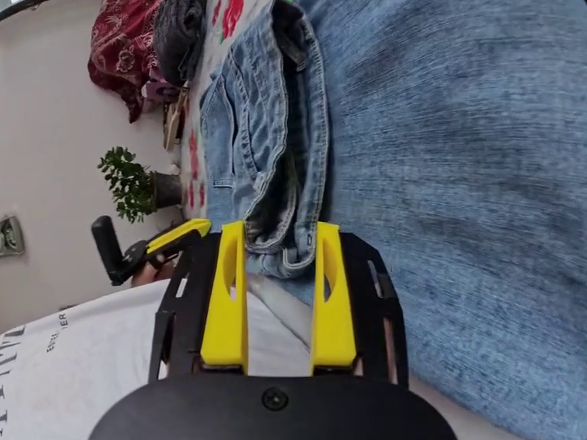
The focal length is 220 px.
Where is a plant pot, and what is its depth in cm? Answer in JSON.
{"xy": [169, 191], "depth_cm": 110.3}
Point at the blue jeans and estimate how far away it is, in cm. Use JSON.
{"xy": [444, 96], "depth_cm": 7.1}
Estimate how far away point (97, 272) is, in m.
1.33
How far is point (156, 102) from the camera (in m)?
1.27
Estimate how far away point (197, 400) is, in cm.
4.3
